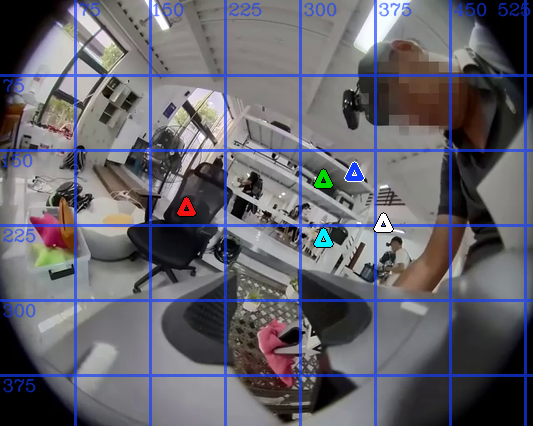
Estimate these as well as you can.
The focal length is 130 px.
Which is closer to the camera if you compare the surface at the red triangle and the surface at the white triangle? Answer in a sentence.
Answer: Between the surface at the white triangle and the surface at the red triangle, the nearer to the camera turns out to be the surface at the red triangle.
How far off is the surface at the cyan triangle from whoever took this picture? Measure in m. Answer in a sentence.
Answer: Relative to the camera, the surface at the cyan triangle sits at a depth of 1.33 m.
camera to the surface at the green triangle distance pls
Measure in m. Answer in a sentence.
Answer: The image puts the surface at the green triangle at a depth of 1.91 m.
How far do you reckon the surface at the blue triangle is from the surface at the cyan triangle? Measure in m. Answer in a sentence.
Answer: The straight-line distance between the surface at the blue triangle and the surface at the cyan triangle is 1.10 m.
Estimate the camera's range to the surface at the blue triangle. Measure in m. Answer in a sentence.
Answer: The image puts the surface at the blue triangle at a depth of 1.57 m.
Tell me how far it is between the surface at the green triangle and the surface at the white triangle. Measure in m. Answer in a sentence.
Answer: The estimated distance from the surface at the white triangle to the surface at the green triangle is 4.32 m.
